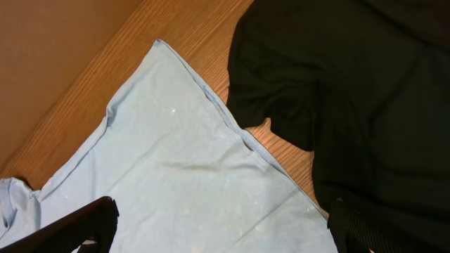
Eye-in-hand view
1. Side of the black garment @ (339, 62) with respect to the end effector: left or right?
[A] right
[B] left
[A]
2. depth from camera for the black garment @ (339, 62)
[A] 3 in
[B] 6 in
[C] 30 in
[D] 14 in
[D]
